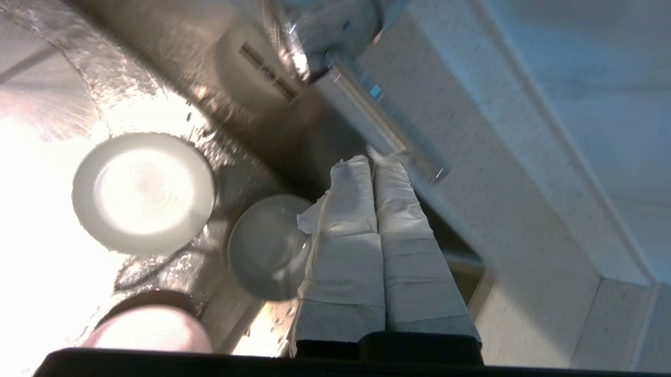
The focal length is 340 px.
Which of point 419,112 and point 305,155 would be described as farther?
point 305,155

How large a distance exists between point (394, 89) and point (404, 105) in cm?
1.6

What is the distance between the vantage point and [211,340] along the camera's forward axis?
386 millimetres

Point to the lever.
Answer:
(377, 125)

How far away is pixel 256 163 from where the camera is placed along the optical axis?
423 mm

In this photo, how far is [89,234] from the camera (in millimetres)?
335

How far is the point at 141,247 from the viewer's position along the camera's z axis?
0.356m

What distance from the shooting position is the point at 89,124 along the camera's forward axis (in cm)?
34.1

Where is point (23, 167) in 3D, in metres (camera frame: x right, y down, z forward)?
(-0.298, -0.021, 0.317)

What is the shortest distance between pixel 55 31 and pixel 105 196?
16.8cm

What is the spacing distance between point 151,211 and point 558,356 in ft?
1.489

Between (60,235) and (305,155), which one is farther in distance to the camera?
(305,155)

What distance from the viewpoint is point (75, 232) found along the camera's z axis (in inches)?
13.11

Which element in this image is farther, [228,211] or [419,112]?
[228,211]

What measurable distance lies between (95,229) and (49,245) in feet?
0.130

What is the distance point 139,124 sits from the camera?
35.8 centimetres

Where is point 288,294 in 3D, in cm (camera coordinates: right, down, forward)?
(-6.2, 13.2, 42.8)

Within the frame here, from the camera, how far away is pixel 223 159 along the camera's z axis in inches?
15.87
